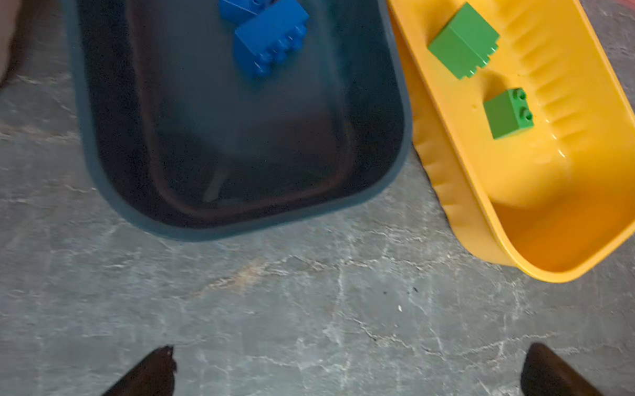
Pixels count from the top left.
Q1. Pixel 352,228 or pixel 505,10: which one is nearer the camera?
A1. pixel 352,228

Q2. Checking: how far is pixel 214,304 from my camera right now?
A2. about 9.0 inches

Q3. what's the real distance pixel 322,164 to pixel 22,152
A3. about 6.8 inches

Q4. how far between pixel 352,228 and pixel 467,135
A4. about 4.9 inches

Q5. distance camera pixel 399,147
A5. about 7.8 inches

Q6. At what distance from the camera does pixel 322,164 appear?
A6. about 9.8 inches

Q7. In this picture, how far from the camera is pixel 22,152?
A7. about 8.5 inches

